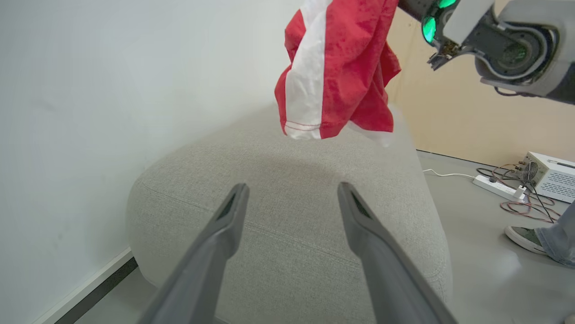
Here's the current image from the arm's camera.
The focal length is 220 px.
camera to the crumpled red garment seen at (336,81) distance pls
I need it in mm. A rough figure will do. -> 204 mm
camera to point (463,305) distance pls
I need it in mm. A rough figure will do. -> 561 mm
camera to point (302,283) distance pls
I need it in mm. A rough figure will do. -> 288 mm
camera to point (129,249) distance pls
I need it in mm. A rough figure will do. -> 546 mm
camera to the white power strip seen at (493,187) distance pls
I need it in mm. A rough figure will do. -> 1048 mm
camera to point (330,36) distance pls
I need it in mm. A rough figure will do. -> 199 mm
